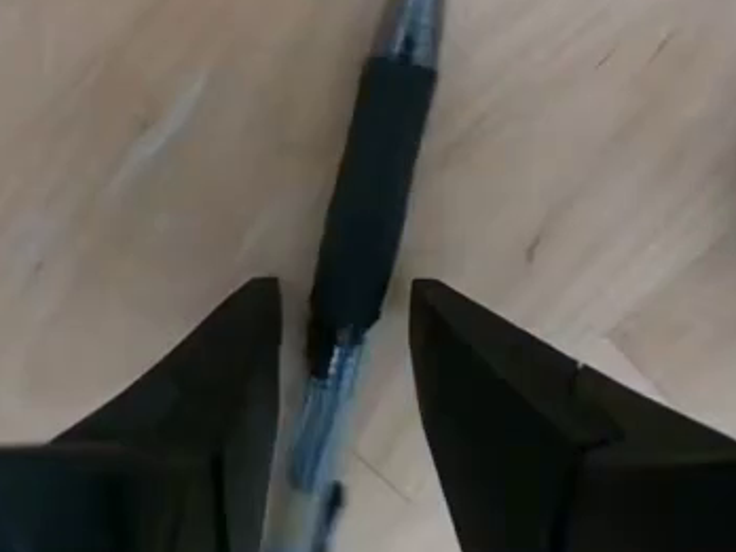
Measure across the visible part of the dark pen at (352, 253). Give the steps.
Actual size ~ 1.0 cm
Edges: (320, 245), (394, 263)
Size in pixels = sqrt((394 - 320)**2 + (263 - 245)**2) = 76 px
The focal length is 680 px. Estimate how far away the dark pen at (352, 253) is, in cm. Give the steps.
Depth = focal length * actual size / size in pixels = 680 * 1.0 / 76 = 8.9 cm
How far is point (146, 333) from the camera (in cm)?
9.5
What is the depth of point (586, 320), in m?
0.10
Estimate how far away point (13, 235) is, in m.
0.09
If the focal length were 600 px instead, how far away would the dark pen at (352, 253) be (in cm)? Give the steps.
Depth = focal length * actual size / size in pixels = 600 * 1.0 / 76 = 7.9 cm
